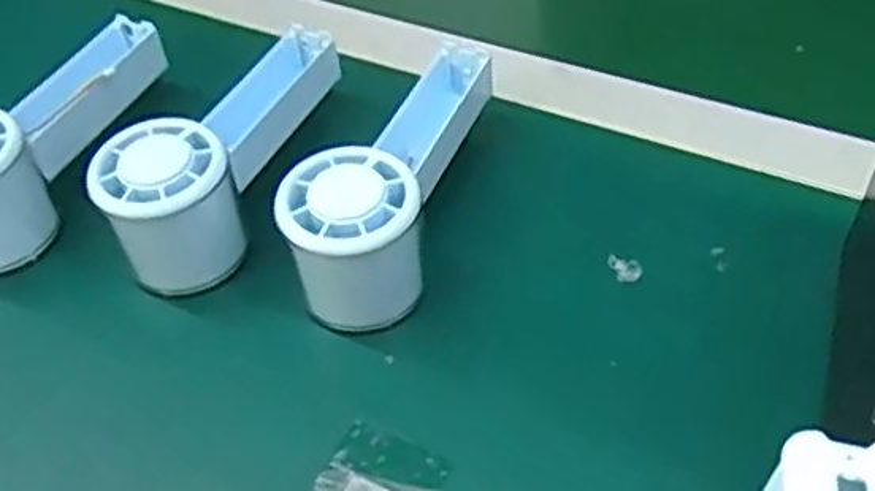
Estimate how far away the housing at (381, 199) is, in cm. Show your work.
Edge pixels: (447, 46), (345, 332)
True span ~ 13.8 cm
Span in pixels = sqrt((447 - 345)**2 + (332 - 46)**2) = 304 px
Focal length ~ 930 px
Depth = focal length * true span / span in pixels = 930 * 13.8 / 304 = 42.2 cm
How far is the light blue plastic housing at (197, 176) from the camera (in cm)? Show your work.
Edge pixels: (95, 206), (338, 56)
True span ~ 13.5 cm
Span in pixels = sqrt((338 - 95)**2 + (206 - 56)**2) = 286 px
Depth = focal length * true span / span in pixels = 930 * 13.5 / 286 = 43.9 cm
